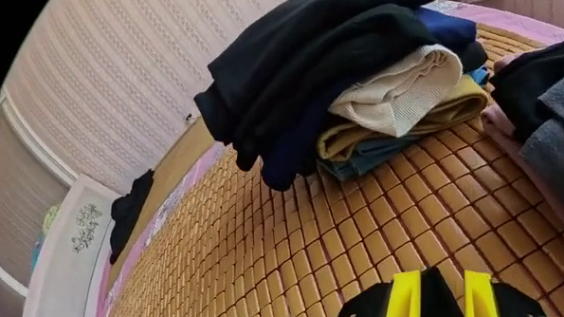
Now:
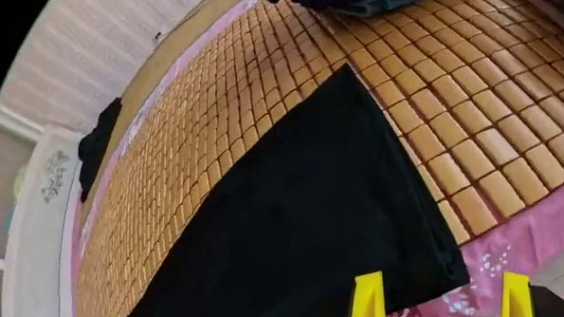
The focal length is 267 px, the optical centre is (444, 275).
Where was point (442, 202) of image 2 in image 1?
out of view
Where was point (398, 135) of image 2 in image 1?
out of view
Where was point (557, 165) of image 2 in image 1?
out of view
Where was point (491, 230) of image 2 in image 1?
out of view
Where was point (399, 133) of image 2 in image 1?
out of view
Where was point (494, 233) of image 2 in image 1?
out of view
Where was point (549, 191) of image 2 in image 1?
out of view
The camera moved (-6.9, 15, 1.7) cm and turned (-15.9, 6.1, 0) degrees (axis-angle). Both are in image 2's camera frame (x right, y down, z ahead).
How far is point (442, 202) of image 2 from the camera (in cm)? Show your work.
In image 1: out of view, so can't triangulate
Estimated depth ~ 22.7 cm
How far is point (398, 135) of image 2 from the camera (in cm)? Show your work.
In image 1: out of view, so can't triangulate
Estimated depth ~ 24.4 cm
